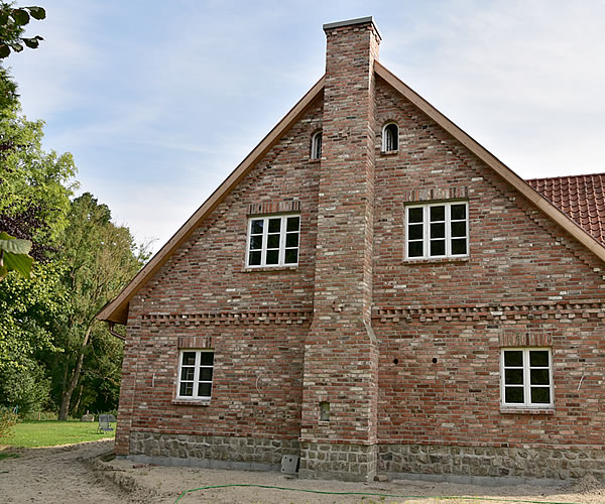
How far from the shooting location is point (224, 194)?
14.7 m

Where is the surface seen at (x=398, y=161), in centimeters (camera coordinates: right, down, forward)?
(216, -203, 1364)

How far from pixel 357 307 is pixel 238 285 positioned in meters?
3.13

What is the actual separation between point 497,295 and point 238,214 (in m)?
6.27

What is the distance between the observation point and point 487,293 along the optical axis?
40.0ft

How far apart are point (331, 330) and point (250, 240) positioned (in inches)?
131

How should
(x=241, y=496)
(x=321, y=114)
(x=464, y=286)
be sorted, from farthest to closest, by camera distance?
(x=321, y=114) > (x=464, y=286) > (x=241, y=496)

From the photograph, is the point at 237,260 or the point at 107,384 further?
the point at 107,384

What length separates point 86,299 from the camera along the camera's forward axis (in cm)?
3225

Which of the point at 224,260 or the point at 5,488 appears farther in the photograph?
the point at 224,260

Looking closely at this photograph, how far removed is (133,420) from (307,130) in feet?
26.1

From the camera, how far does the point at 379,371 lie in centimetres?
1256

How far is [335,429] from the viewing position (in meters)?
11.9

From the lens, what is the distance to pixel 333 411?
12.0 metres

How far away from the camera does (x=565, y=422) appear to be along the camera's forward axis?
36.3ft

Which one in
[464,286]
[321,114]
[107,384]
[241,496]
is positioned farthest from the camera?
[107,384]

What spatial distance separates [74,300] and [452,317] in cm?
2481

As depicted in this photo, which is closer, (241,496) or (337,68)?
(241,496)

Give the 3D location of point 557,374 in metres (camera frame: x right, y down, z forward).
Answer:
(4.73, 2.28, 11.30)

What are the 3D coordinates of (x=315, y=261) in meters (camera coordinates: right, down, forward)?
(0.28, 0.21, 13.52)

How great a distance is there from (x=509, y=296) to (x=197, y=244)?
288 inches

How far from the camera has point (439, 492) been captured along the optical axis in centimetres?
1072

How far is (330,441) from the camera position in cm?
1187
